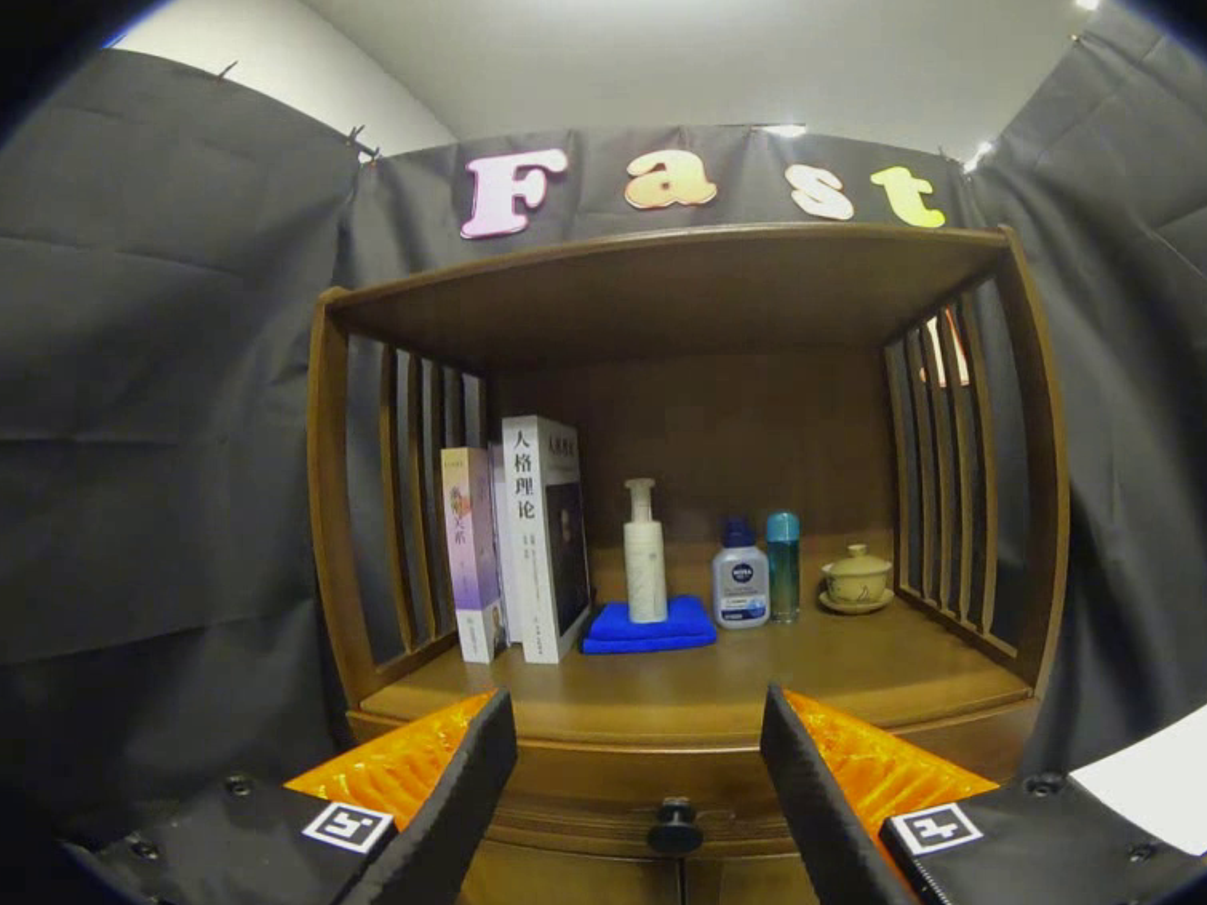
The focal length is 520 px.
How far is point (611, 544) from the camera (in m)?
0.685
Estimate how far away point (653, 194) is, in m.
1.012
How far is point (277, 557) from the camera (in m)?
0.784
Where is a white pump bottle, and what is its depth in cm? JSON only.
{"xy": [643, 531], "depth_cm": 57.1}
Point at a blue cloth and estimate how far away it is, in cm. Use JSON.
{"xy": [621, 635], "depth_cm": 51.0}
